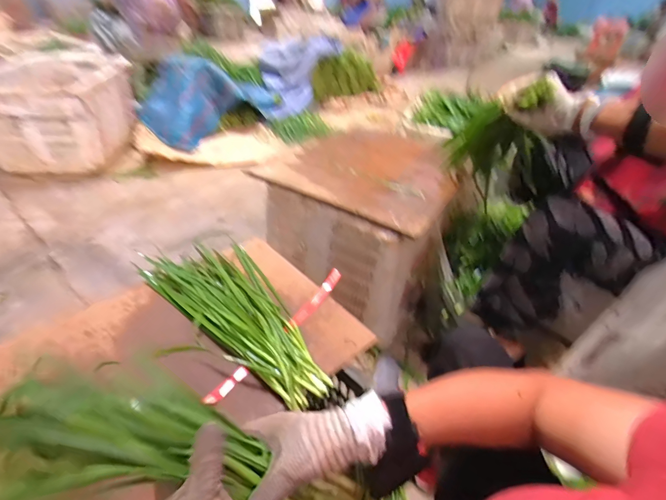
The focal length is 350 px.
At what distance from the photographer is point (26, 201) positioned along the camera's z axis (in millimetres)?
1403

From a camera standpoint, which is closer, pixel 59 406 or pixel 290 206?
pixel 59 406

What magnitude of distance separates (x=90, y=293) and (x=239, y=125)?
1.394 metres

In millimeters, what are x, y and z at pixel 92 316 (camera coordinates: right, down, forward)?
(-423, 117, 623)

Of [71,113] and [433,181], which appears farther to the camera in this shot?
[71,113]

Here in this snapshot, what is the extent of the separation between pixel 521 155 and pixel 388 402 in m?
0.996

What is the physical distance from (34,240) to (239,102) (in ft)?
4.179

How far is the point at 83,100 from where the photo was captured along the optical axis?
140.5 centimetres

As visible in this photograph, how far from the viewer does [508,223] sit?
1.040 meters

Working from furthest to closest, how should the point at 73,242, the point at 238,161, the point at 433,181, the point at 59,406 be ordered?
1. the point at 238,161
2. the point at 73,242
3. the point at 433,181
4. the point at 59,406

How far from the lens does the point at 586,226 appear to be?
0.639m

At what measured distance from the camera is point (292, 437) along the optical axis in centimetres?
34.6

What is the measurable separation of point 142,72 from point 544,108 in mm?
2425

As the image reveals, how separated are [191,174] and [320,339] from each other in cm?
134.2

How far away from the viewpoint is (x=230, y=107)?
2.049 metres

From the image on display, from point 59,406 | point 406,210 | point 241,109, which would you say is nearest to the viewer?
point 59,406

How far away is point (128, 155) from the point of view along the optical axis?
1798 millimetres

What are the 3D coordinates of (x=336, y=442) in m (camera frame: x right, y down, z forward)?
(0.003, 0.185, 0.341)

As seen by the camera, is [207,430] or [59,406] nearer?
[207,430]

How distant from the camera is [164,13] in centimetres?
223.2

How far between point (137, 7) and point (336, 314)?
2588mm

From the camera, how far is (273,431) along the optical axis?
13.97 inches

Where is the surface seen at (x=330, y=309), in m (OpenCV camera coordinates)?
(-0.004, 0.112, 0.666)
